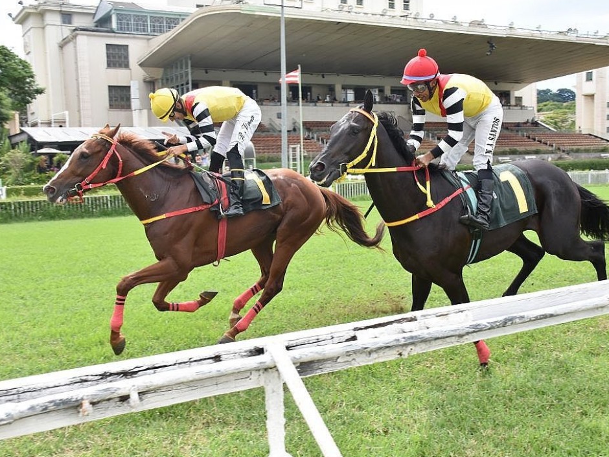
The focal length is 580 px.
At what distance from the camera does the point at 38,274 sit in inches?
352

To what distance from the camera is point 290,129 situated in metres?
39.6

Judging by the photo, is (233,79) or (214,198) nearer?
(214,198)

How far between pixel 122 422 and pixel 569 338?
12.1 feet

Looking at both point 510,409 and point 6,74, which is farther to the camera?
point 6,74

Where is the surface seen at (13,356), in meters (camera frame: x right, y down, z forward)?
(-2.49, 1.10, 4.94)

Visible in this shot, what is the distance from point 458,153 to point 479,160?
19 centimetres

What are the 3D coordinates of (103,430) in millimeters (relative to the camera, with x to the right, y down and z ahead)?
(-1222, 1228, 3512)

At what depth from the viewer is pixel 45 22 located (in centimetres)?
4395

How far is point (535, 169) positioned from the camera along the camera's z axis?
5.45 metres

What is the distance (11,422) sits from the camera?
1.98 m

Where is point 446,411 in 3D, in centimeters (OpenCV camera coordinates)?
(89, 114, 362)

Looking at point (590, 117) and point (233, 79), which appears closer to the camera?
point (233, 79)

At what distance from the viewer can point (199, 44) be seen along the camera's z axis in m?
34.3

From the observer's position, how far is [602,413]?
11.6 feet

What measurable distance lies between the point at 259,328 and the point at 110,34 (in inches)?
1488

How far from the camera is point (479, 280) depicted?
7.61 metres

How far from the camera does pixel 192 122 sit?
18.2 feet

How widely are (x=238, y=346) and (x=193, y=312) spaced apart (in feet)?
13.1

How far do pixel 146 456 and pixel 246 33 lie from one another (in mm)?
31901

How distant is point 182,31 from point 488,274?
92.3 feet

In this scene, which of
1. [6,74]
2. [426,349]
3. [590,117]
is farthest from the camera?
[590,117]

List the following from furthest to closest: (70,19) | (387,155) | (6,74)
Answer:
(70,19) → (6,74) → (387,155)
